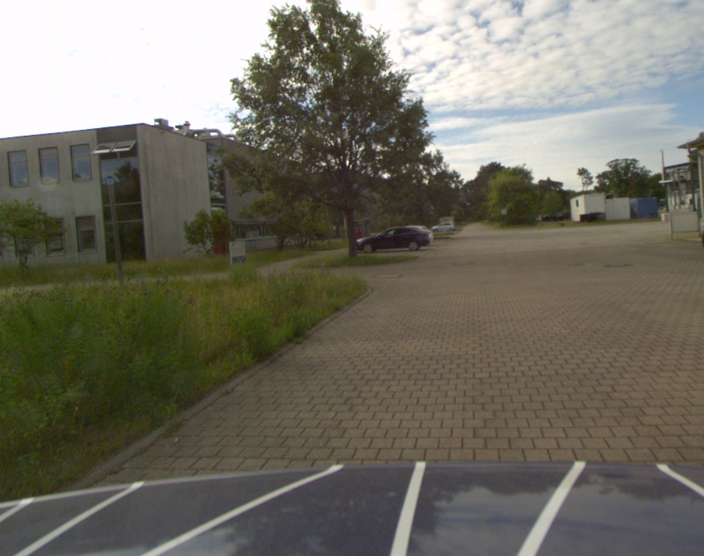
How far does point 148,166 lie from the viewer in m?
27.0

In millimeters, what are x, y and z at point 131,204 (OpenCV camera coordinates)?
(-12763, -4584, 30204)

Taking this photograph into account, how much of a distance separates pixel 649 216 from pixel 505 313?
5529 cm

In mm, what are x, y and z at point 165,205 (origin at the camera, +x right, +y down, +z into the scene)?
(-10221, -4243, 28330)

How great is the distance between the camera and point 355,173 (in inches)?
734

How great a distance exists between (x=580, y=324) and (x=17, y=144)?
3206 cm

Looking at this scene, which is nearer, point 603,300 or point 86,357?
point 86,357

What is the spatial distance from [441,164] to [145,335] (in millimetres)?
44717

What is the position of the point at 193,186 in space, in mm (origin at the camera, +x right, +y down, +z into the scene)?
(-9546, -5809, 30892)

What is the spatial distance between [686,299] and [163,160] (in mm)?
27307

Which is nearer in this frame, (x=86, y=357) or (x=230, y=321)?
(x=86, y=357)

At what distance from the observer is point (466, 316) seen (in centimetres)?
798

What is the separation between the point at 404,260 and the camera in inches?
792

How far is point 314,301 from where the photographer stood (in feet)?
31.4

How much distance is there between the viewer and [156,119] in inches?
1464

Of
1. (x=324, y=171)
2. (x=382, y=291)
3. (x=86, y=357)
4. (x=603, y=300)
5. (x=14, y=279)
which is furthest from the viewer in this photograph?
(x=14, y=279)

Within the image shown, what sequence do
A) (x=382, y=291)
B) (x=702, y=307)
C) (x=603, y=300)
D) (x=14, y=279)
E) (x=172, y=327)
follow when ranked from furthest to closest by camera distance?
(x=14, y=279) > (x=382, y=291) > (x=603, y=300) > (x=702, y=307) > (x=172, y=327)

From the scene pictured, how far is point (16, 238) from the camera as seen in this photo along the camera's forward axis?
24.4 meters

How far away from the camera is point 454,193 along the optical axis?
1786 inches

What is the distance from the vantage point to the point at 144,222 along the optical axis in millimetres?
28128

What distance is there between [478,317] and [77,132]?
27521mm

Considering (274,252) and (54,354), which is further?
(274,252)

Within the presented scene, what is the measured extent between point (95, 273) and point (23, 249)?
434 centimetres
